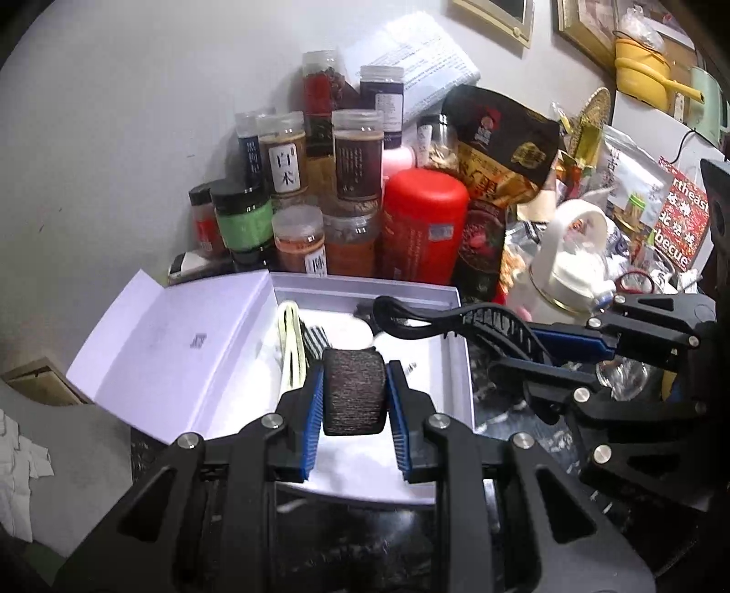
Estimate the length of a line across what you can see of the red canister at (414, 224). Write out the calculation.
Physical span ~ 9.5 cm
Edges: (382, 220), (463, 231)
Span in the image = sqrt((463 - 382)**2 + (231 - 220)**2) = 82 px
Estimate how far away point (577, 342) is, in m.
0.101
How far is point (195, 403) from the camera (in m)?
0.198
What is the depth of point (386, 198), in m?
0.305
